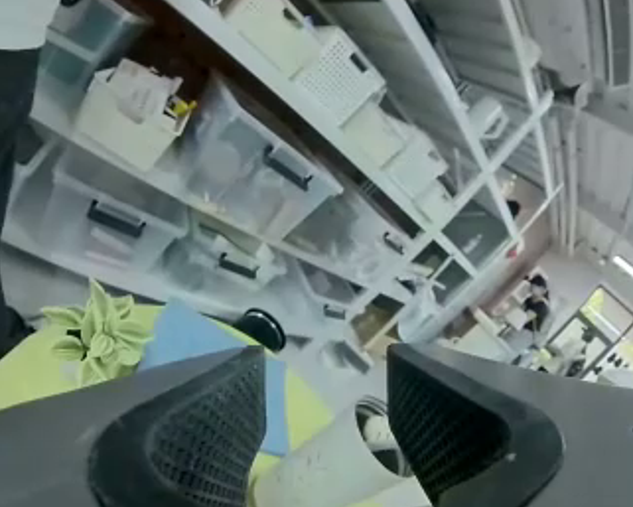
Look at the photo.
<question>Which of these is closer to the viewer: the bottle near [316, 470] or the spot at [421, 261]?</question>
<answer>bottle near [316, 470]</answer>
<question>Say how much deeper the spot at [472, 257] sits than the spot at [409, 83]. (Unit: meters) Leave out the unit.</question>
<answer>1.03</answer>
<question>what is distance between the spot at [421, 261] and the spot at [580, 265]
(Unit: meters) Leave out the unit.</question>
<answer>4.20</answer>
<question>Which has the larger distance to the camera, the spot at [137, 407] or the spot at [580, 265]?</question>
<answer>spot at [580, 265]</answer>
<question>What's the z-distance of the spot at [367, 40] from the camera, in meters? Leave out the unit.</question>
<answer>1.07</answer>
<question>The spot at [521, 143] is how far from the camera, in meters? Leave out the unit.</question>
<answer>1.61</answer>
